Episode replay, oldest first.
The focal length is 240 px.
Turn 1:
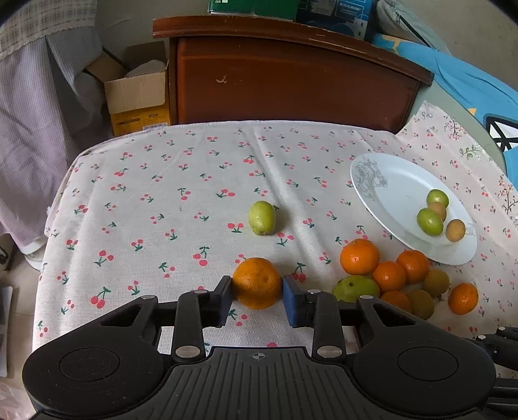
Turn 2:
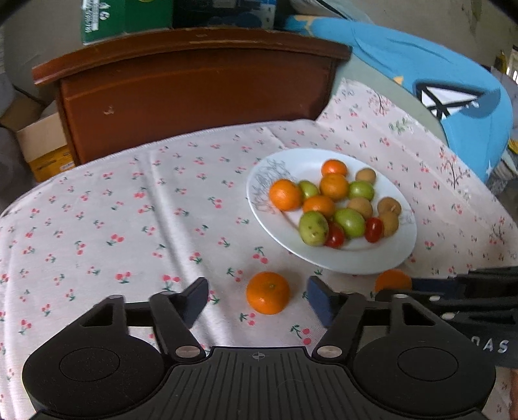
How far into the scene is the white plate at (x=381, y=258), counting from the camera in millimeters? Maybe 212 mm.
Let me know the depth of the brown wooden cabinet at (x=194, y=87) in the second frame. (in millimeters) I'd estimate 294 mm.
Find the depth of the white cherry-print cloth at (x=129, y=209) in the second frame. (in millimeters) 236 mm from the camera.
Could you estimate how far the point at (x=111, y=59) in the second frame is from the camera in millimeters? The camera is 196 mm from the point at (x=111, y=59) in the second frame.
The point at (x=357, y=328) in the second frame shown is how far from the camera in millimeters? Roughly 71 mm from the viewpoint.
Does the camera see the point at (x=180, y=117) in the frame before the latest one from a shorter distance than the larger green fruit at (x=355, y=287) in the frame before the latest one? Nope.
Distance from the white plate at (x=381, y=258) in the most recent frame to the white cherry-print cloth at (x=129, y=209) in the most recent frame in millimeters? About 265 mm apart.
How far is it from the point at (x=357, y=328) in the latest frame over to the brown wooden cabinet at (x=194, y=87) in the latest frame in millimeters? Just about 342 mm.
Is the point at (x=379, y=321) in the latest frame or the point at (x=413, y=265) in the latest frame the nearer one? The nearer one is the point at (x=379, y=321) in the latest frame.
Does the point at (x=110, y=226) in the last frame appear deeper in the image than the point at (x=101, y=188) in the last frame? Nope.
